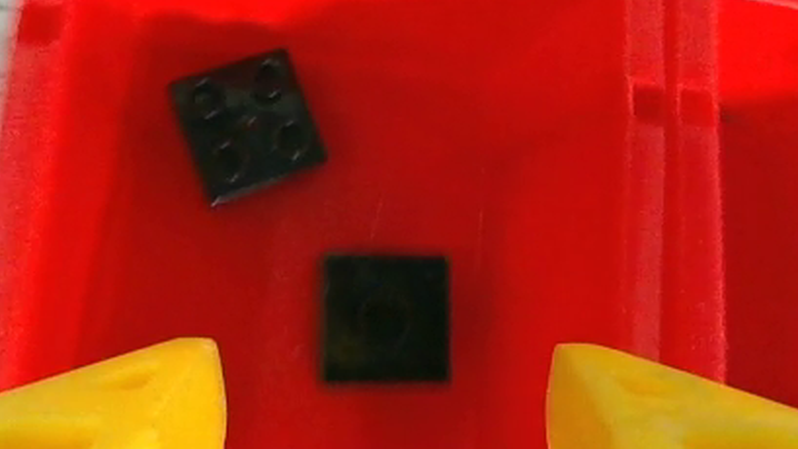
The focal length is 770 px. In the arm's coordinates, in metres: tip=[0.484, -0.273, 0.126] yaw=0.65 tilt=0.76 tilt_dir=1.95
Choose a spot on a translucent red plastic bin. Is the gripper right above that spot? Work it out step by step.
Translucent red plastic bin: at (549, 106)
Spot straight below the gripper: (287, 341)
Offset right in the image ≈ 0.055 m
Offset up in the image ≈ 0.056 m
Image right, in the arm's axes = (cos(yaw), sin(yaw)) = (cos(0.65), sin(0.65)) = (0.796, 0.605)
Image up, in the arm's axes = (-sin(yaw), cos(yaw)) = (-0.605, 0.796)
Move = offset right × image right + offset up × image up = 0.055 × (0.796, 0.605) + 0.056 × (-0.605, 0.796) = (0.010, 0.078) m
Target = tip + move = (0.484, -0.273) + (0.010, 0.078) = (0.494, -0.195) m
Distance to move = √(0.010² + 0.078²) = 0.079 m
Lined up (within 0.02 m)? 0.079 ≥ 0.02, so no
